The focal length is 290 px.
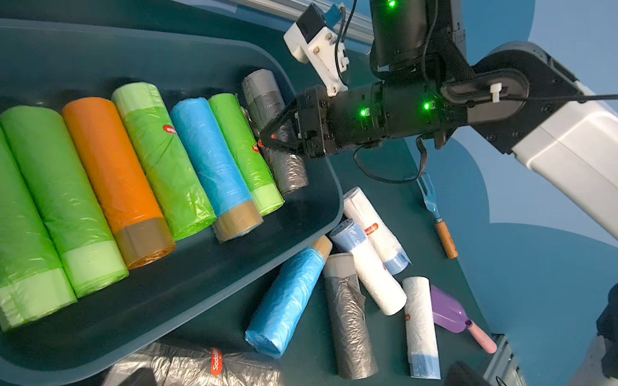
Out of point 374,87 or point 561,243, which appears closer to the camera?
point 374,87

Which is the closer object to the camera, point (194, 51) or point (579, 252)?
point (194, 51)

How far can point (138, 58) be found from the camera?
28.9 cm

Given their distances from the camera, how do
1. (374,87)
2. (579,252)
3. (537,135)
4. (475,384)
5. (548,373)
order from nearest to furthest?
(475,384) → (537,135) → (374,87) → (579,252) → (548,373)

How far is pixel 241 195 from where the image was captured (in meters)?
0.301

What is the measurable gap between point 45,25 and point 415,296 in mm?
534

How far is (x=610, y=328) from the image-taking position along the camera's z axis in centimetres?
30.1

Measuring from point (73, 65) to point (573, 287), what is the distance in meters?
0.841

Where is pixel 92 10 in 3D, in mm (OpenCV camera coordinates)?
(-244, -191, 320)

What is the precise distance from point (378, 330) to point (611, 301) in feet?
0.860

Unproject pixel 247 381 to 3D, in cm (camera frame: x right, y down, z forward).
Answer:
(-5.6, 15.9, 24.9)

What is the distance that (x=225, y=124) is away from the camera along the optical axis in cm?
32.8

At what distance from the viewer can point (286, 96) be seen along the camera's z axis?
0.382 meters

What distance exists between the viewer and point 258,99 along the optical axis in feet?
1.145

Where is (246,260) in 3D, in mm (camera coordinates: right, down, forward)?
(-71, 72, 315)

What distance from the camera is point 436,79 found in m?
0.248

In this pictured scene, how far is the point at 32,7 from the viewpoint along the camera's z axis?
0.283 m

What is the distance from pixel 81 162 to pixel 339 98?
244mm

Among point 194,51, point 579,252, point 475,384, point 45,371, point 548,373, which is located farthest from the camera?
point 548,373

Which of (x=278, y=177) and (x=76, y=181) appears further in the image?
(x=278, y=177)

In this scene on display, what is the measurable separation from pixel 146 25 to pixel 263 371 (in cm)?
39.9

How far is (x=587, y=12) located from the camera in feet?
1.661

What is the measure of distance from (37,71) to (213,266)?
0.739 feet
